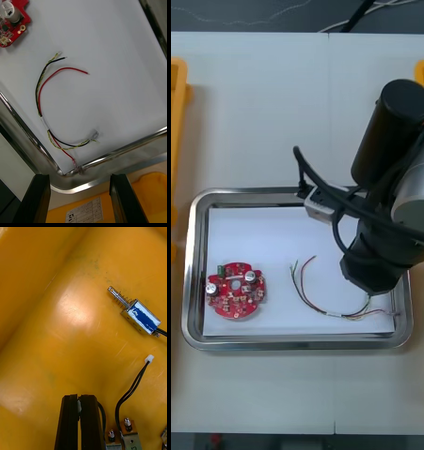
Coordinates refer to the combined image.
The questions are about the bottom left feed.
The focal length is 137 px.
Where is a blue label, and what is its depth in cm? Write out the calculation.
Position in the image: (141, 317)
Edge pixels: (131, 307), (155, 330)
Apparent size = sqrt((155 - 131)^2 + (330 - 307)^2) = 33 px
Actual size: about 2.7 cm
Distance = focal length * actual size / apparent size = 137 * 2.7 / 33 = 11.2 cm
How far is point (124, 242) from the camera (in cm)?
12.5
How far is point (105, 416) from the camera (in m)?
0.128
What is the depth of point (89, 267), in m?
0.126
